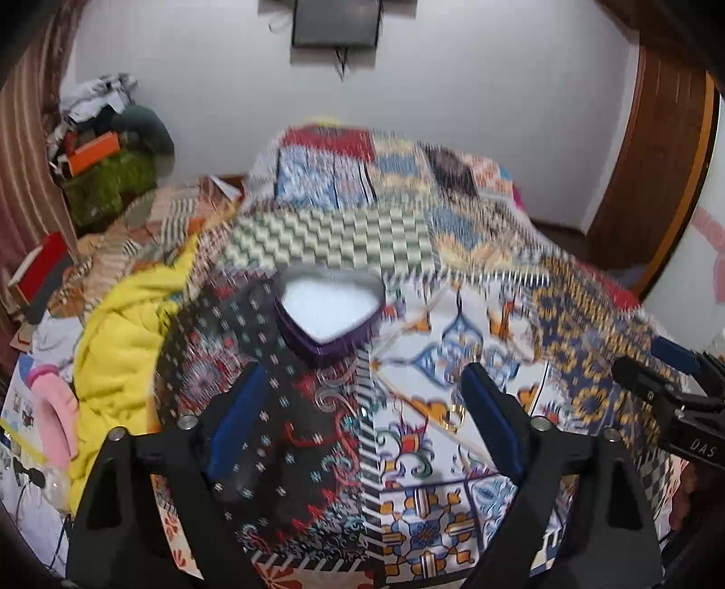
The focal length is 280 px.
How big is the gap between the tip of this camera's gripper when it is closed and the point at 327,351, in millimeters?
77

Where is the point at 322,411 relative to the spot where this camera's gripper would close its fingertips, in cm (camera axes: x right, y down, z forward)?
(-2.9, 4.9, 5.2)

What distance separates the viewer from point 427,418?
0.188 meters

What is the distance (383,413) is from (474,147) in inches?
64.65

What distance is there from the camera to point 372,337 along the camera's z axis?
0.810 ft

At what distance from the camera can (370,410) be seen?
7.36 inches

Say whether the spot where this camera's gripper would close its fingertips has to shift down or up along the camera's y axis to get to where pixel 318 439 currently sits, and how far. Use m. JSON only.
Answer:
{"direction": "down", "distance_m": 0.062}

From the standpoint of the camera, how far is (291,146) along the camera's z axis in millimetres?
575

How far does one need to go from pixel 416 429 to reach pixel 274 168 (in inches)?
21.75

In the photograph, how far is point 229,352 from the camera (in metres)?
0.221

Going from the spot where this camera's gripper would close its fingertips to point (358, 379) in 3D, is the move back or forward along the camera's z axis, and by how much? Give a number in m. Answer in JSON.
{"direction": "forward", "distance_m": 0.078}

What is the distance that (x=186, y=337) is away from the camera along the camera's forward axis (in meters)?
0.232

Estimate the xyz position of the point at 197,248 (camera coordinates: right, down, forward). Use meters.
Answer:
(-0.243, -0.064, 0.353)

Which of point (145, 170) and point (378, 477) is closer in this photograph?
point (378, 477)

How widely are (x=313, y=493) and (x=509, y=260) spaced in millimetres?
339

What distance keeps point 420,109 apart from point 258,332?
1450 millimetres

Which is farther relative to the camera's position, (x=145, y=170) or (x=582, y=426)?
(x=145, y=170)

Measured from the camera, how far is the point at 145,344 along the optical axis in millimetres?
271

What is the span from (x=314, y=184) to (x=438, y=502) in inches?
22.03

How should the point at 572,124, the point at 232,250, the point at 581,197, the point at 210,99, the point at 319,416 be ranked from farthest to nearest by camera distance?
the point at 581,197, the point at 572,124, the point at 210,99, the point at 232,250, the point at 319,416

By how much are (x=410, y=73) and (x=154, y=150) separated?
1414mm

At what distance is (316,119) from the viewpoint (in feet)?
3.987

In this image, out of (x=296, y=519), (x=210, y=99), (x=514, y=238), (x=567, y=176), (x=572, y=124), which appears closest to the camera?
(x=296, y=519)

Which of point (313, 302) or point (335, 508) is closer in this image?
point (335, 508)

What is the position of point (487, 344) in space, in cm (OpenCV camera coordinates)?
(12.4, 5.3, 25.7)

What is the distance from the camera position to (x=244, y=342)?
0.229 metres

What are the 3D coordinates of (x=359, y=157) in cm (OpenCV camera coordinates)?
(-1.1, -33.6, 64.4)
